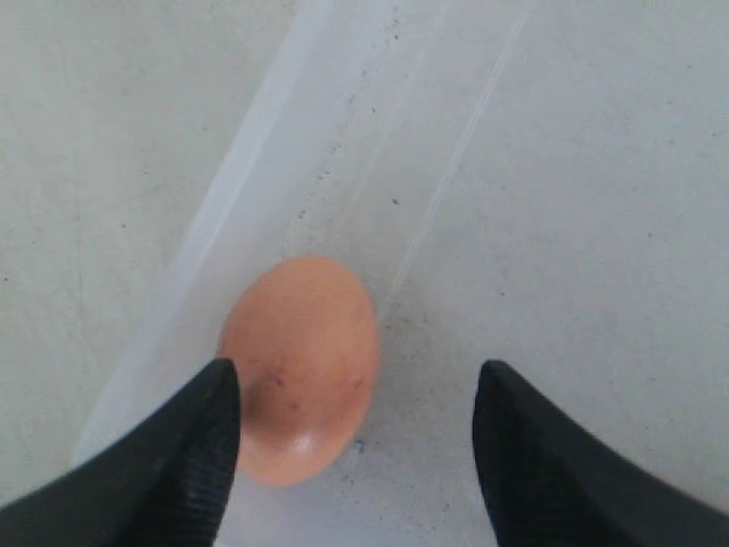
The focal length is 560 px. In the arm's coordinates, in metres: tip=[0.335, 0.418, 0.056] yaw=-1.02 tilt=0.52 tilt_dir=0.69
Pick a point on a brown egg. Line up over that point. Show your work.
Brown egg: pixel (300, 339)
Going straight down, the gripper lands at: (363, 393)
Offset right in the image ≈ -0.015 m
Offset up in the image ≈ 0.013 m
Image right, in the arm's axes = (cos(yaw), sin(yaw)) = (cos(-1.02), sin(-1.02)) = (0.523, -0.852)
Image up, in the arm's axes = (-sin(yaw), cos(yaw)) = (0.852, 0.523)
Move = offset right × image right + offset up × image up = -0.015 × (0.523, -0.852) + 0.013 × (0.852, 0.523) = (0.003, 0.020) m
Target = tip + move = (0.335, 0.418) + (0.003, 0.020) = (0.338, 0.438) m
Distance to move = √(0.003² + 0.020²) = 0.02022 m
Lined up already (within 0.02 m)? 0.02022 ≥ 0.02, so no
